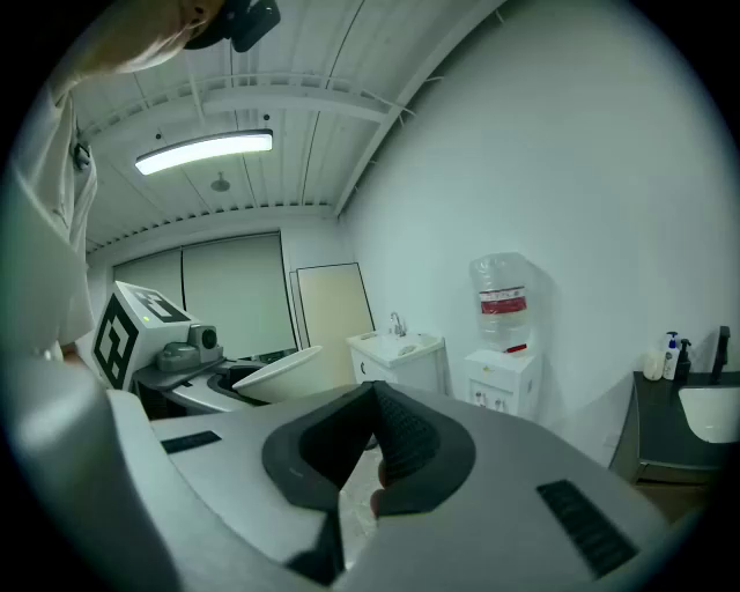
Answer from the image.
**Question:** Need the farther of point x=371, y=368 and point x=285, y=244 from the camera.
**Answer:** point x=285, y=244

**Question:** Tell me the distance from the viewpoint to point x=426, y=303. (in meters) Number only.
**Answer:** 1.40

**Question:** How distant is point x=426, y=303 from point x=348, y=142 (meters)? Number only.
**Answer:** 1.88

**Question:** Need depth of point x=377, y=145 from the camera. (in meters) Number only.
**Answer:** 1.44

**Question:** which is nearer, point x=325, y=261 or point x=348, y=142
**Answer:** point x=348, y=142

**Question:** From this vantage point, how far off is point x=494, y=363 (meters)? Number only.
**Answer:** 0.64

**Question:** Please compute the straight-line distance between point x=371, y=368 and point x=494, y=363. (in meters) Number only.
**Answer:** 1.02

